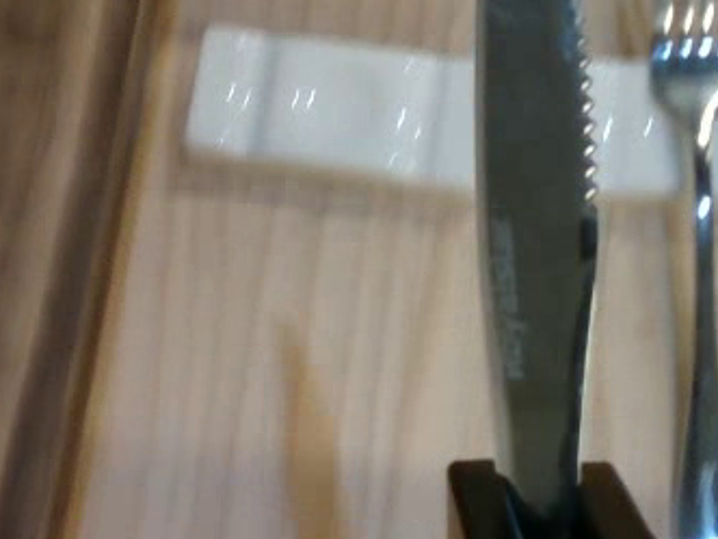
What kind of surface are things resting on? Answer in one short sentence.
They are resting on a light wooden surface.

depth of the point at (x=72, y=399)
approximately 0.328 m

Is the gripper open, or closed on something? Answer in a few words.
Closed on a knife

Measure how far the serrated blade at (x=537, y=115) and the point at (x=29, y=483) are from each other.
approximately 0.207 m

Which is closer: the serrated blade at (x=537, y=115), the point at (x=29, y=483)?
the serrated blade at (x=537, y=115)

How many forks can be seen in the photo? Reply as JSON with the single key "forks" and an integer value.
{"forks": 1}

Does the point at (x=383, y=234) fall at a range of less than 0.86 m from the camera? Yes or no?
yes

